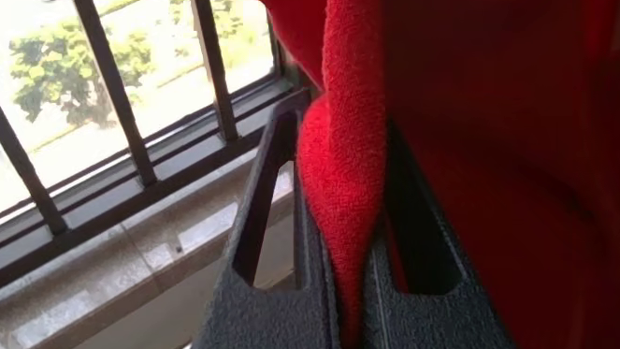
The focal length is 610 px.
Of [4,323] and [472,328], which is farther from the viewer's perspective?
[4,323]

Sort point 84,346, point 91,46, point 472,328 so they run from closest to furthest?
point 472,328 < point 91,46 < point 84,346

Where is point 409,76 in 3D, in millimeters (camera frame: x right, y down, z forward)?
(20, -20, 121)

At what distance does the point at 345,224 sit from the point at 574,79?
0.232 feet

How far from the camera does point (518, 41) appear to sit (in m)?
0.12

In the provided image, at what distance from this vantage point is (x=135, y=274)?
0.77m

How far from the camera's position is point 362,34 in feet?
0.31

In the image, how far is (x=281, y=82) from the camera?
92.0 cm

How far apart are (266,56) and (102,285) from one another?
0.42m

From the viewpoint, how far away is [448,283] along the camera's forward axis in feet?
0.29

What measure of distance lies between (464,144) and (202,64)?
2.423 feet

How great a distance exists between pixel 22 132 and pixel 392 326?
0.72 metres

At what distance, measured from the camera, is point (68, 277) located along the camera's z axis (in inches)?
30.27

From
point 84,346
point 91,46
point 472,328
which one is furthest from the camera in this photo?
point 84,346

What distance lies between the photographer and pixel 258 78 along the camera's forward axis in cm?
95.0

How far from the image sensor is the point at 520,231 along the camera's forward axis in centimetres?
13.8

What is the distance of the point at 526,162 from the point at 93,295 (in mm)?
713

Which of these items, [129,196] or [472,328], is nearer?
[472,328]

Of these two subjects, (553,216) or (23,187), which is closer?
(553,216)

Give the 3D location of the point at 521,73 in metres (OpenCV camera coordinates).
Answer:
(0.044, -0.021, 0.127)

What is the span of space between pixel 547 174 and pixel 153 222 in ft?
2.42

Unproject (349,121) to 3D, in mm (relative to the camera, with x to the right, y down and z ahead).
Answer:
(6, -8, 92)

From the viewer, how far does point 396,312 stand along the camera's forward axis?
80 mm
